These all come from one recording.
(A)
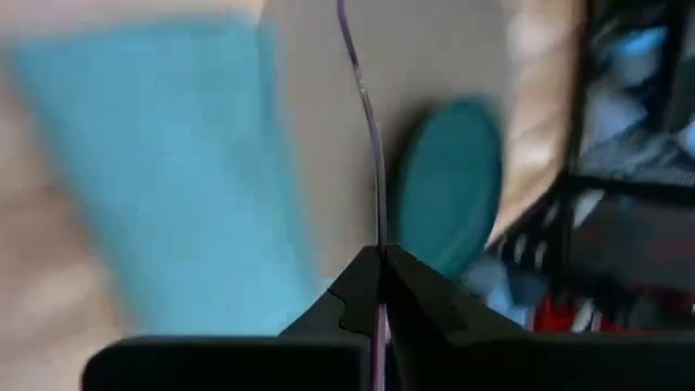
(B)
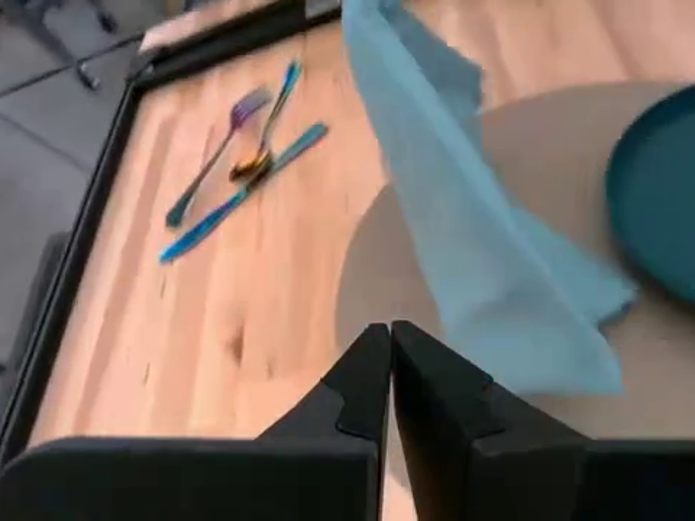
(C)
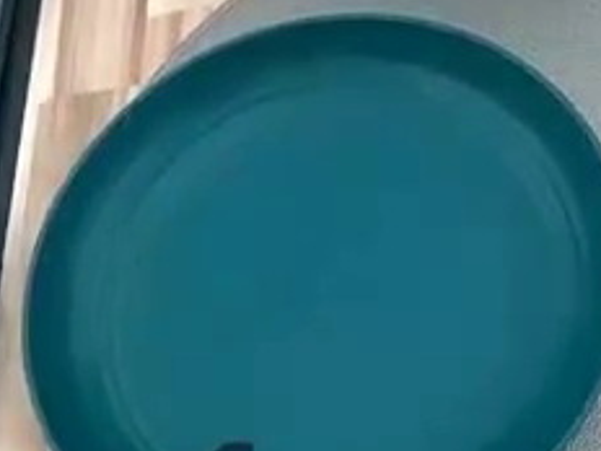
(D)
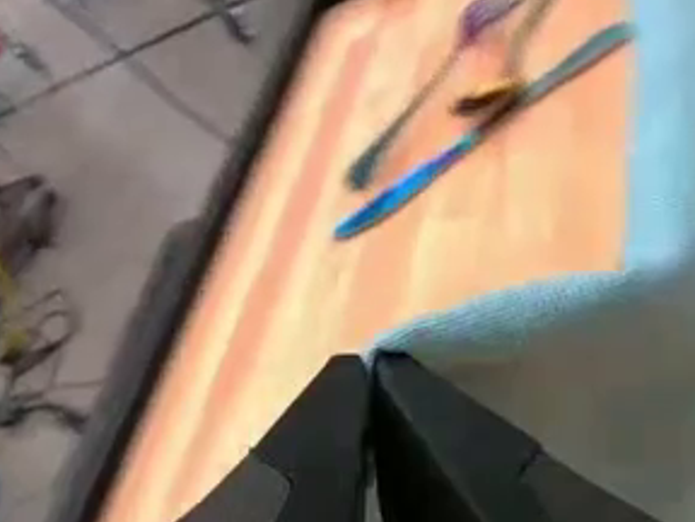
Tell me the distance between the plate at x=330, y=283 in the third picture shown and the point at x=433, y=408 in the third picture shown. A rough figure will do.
2 inches

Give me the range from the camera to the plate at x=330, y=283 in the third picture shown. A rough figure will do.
11 inches

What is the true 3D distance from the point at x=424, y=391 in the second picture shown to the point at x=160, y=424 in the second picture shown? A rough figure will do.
15 inches

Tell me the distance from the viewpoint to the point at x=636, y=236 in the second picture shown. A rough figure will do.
13 inches

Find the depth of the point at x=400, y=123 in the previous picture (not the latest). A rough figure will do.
12 inches

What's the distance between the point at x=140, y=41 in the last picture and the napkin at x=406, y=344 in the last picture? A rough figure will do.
156 inches

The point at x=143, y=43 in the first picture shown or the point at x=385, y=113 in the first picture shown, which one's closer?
The point at x=143, y=43 in the first picture shown

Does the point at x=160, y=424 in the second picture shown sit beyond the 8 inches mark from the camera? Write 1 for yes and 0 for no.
1

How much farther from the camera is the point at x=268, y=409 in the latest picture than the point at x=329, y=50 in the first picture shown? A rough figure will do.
9 inches

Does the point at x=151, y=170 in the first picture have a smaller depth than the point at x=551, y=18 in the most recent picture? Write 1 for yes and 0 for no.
1

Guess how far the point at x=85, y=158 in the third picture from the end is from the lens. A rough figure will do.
92 inches

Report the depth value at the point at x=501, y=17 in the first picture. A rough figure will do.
16 inches

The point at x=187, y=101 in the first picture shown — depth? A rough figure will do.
7 inches

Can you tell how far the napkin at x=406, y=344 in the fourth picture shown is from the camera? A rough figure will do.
4 inches

